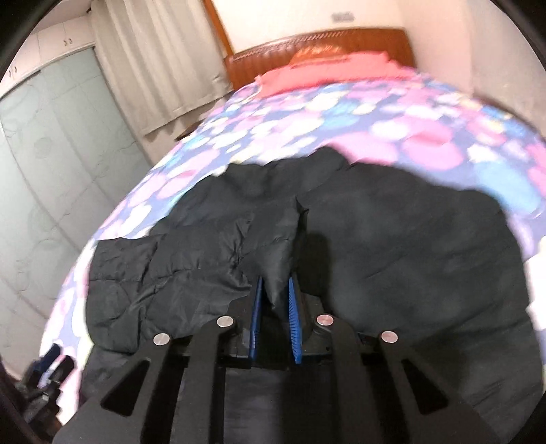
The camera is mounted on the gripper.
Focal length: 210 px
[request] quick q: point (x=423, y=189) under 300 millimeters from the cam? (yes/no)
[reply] yes
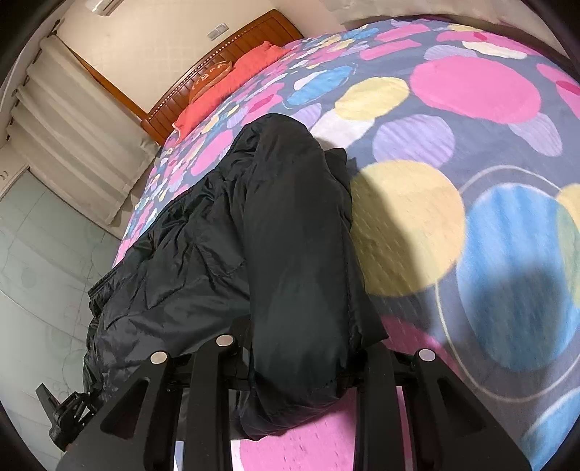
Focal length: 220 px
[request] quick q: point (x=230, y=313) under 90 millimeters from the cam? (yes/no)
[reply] no
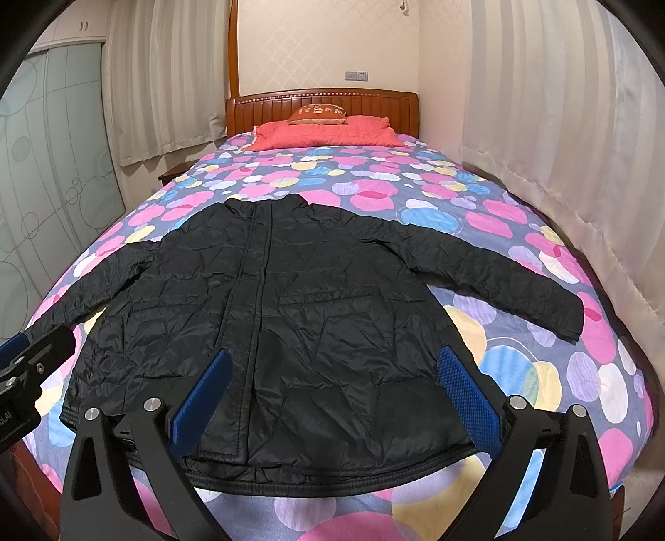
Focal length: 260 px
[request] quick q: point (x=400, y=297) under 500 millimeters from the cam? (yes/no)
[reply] yes
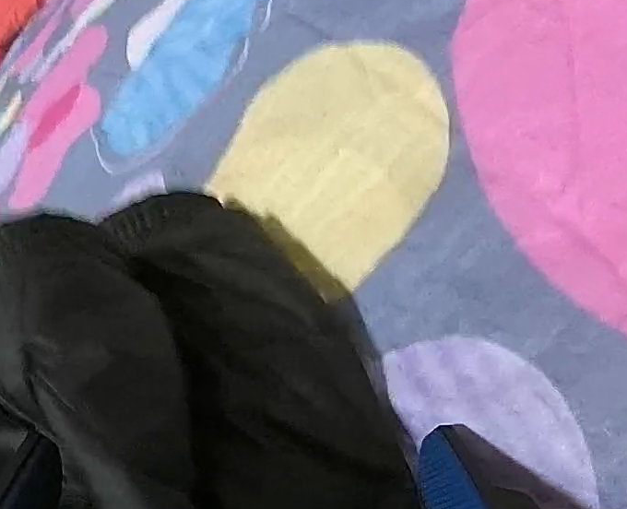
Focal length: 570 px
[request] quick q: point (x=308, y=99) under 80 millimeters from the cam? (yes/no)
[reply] no
